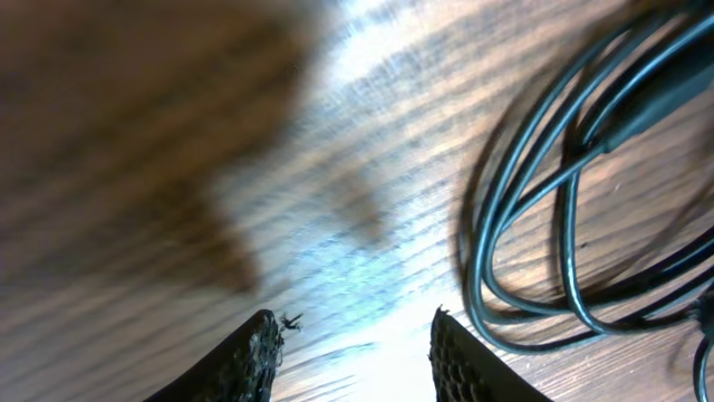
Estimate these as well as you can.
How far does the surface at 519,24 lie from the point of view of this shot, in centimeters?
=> 8.7cm
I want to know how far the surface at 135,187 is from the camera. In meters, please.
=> 0.081m
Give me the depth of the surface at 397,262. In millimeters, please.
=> 112mm
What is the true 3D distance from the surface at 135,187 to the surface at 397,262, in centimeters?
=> 7.3cm
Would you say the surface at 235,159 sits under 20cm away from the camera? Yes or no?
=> yes
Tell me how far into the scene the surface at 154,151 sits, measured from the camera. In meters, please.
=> 0.078m
